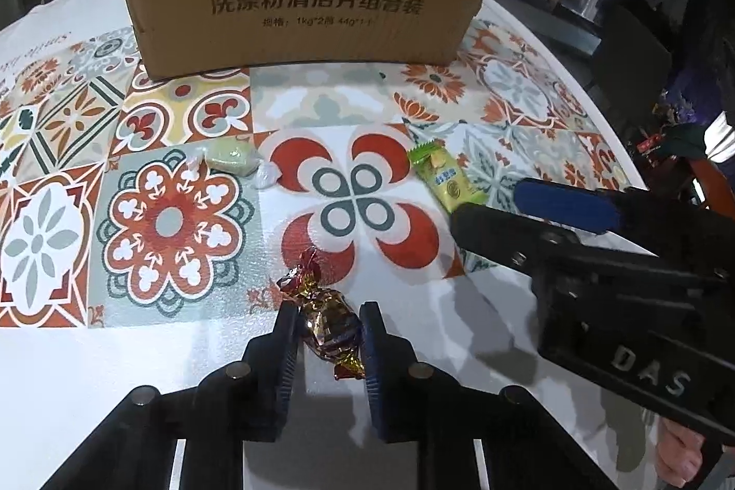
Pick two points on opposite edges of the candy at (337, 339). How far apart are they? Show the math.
Real span ≈ 5.4 cm
Edges: (293, 267), (361, 378)
Span in the image = sqrt((361 - 293)^2 + (378 - 267)^2) = 130 px
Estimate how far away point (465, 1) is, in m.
0.16
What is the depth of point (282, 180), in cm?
15.7
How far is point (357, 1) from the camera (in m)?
0.16
